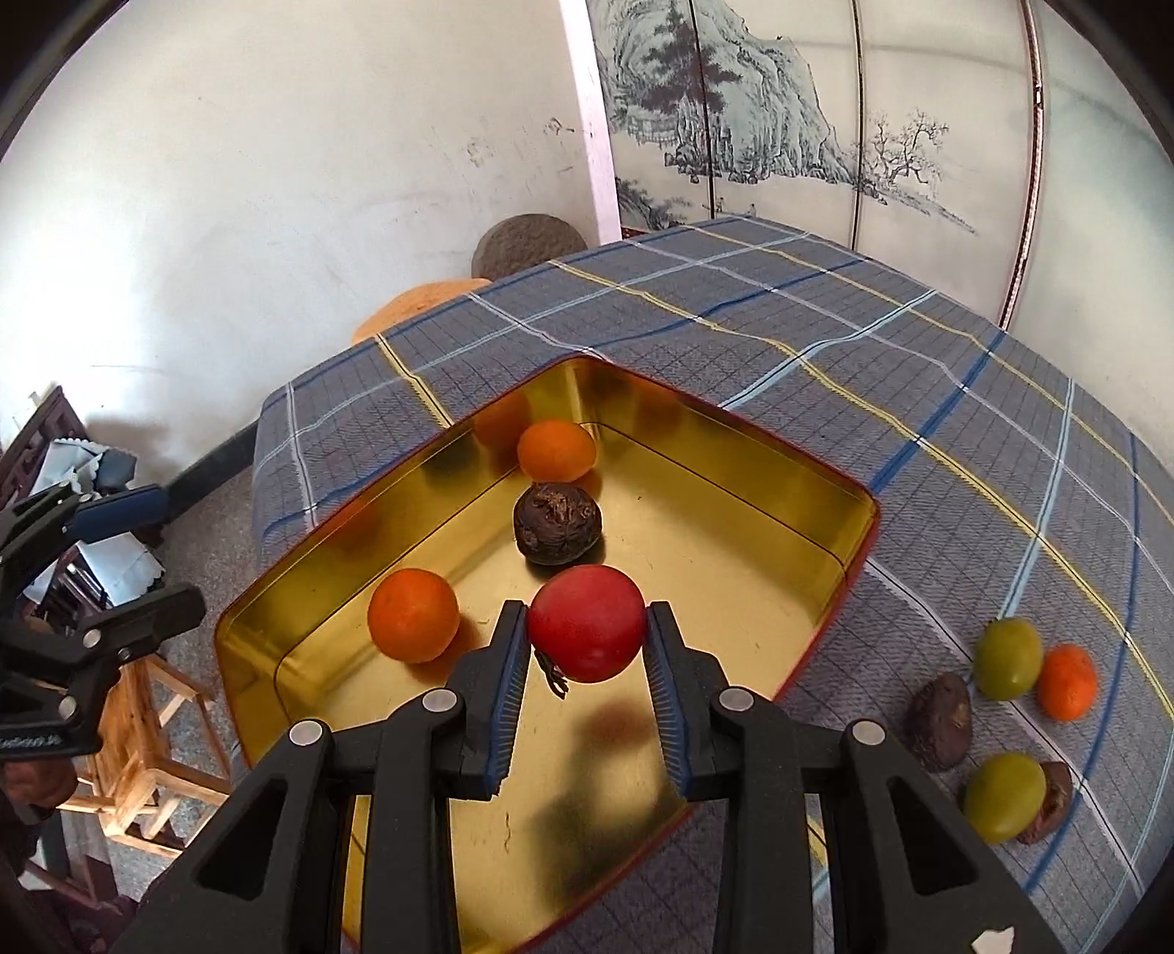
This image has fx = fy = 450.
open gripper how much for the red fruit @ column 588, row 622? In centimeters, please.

3 centimeters wide.

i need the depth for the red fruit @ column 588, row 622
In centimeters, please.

The red fruit @ column 588, row 622 sits about 10 centimeters away.

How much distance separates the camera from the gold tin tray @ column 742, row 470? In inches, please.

Its depth is about 8 inches.

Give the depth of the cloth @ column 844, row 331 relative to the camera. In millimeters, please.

Roughly 318 millimeters.

